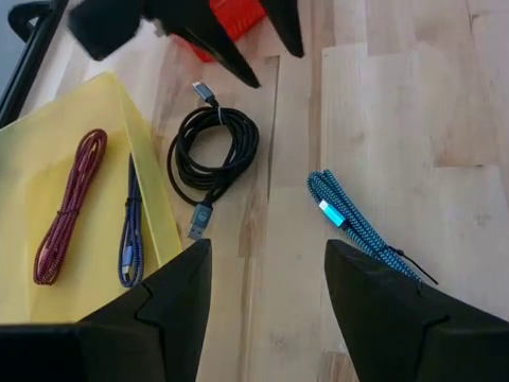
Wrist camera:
Does the gripper overshoot the yellow bin @ (17, 163) with its fingertips when it advances 420 millimetres in its pointing direction? yes
Which way must the yellow bin @ (17, 163) move to be centred horizontally in the photo, right or left? right
